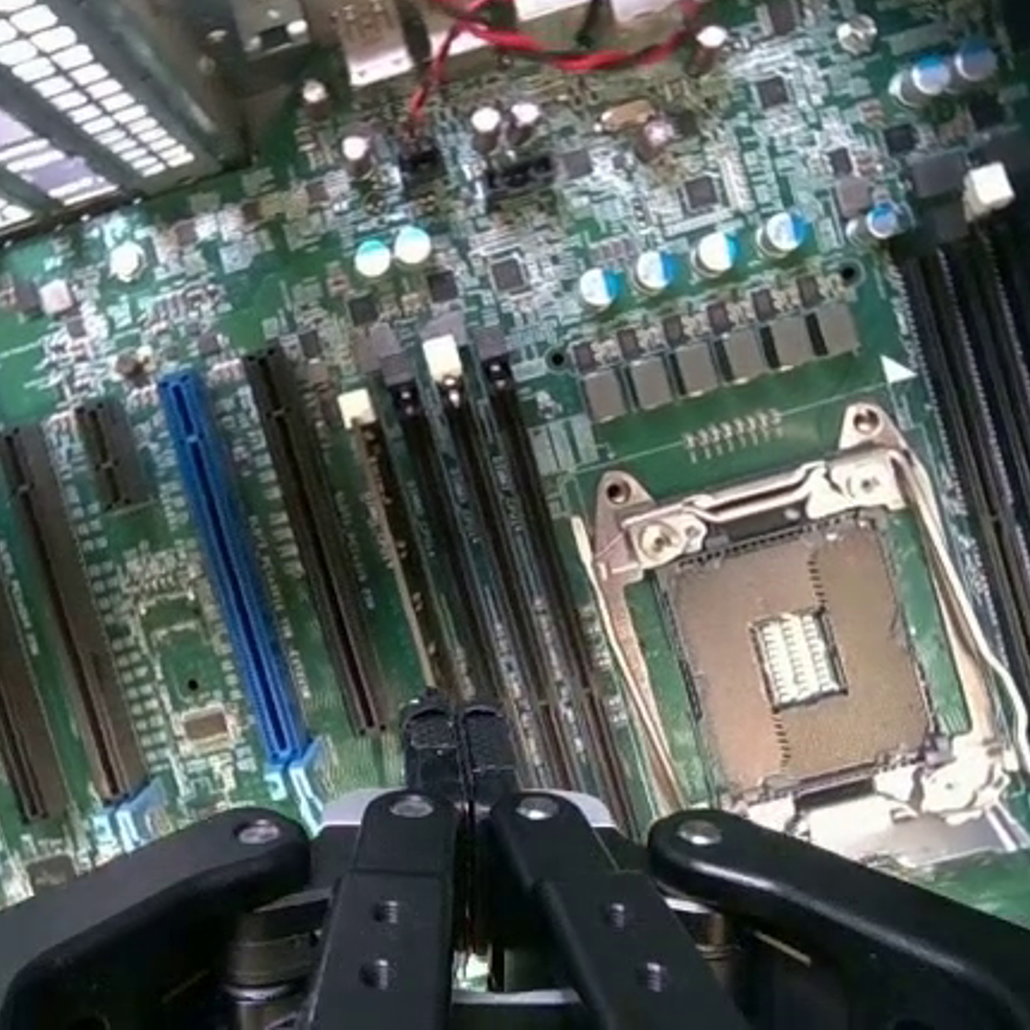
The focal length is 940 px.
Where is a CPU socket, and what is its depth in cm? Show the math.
Pixel: (799, 660)
Edges: (758, 478), (858, 822)
Span in pixels = sqrt((858 - 758)**2 + (822 - 478)**2) = 358 px
Real span ~ 7.9 cm
Depth = focal length * real span / span in pixels = 940 * 7.9 / 358 = 20.7 cm
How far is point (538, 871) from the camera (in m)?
0.098
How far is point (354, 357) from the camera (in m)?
0.210
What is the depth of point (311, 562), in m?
0.206
